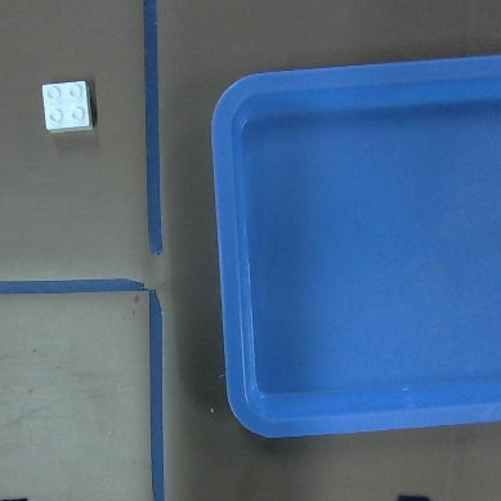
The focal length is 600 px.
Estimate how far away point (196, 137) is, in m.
0.458
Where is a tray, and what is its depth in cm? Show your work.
Location: (399, 197)
Endpoints: (392, 63), (415, 427)
Apparent size = sqrt((415 - 392)^2 + (427 - 63)^2) = 365 px
Actual size: about 26.6 cm
Distance = focal length * actual size / apparent size = 600 * 26.6 / 365 = 43.7 cm
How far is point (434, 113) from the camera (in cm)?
45.5
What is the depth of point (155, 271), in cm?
46.8
